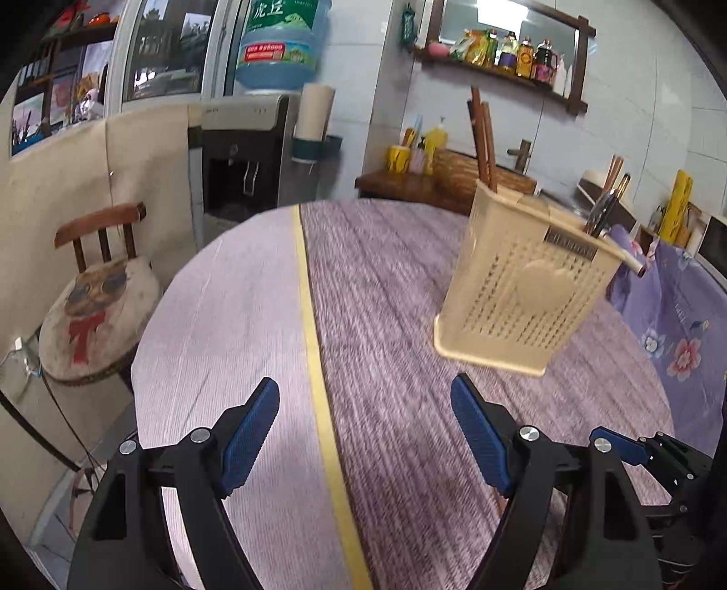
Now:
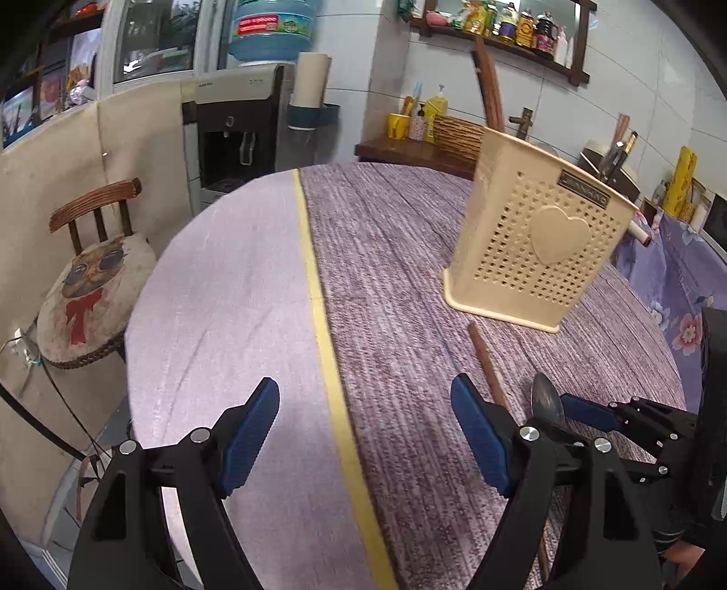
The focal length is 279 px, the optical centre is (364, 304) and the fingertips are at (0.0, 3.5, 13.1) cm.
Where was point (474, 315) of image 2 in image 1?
[461, 362]
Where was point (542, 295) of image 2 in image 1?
[527, 343]
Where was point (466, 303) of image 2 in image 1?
[454, 350]
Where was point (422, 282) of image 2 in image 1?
[413, 330]
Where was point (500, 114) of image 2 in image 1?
[493, 163]
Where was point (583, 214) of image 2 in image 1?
[569, 268]
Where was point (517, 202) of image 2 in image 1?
[504, 259]
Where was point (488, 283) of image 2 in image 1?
[475, 332]
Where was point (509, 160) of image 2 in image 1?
[496, 220]
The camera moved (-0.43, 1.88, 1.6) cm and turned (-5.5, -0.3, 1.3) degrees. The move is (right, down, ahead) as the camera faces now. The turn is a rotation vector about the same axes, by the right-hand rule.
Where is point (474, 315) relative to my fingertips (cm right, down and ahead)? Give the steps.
Same point in image 1: (461, 362)
Lens distortion: too large to triangulate
Estimated depth ≈ 23.8 cm
Right of the camera ≈ 9.9 cm
Down from the camera ≈ 1.0 cm
Offset = (right, down, depth) − fingertips = (9.9, 1.0, 23.8) − (0.0, 3.5, 13.1) = (9.9, -2.5, 10.7) cm
Between the fingers? no
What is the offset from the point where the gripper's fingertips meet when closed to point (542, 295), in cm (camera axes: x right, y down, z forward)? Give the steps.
Same point in image 1: (527, 343)
Lens distortion: too large to triangulate
Estimated depth ≈ 21.3 cm
Right of the camera ≈ 15.9 cm
Down from the camera ≈ -0.9 cm
Offset = (right, down, depth) − fingertips = (15.9, -0.9, 21.3) − (0.0, 3.5, 13.1) = (15.9, -4.4, 8.2) cm
Between the fingers? no
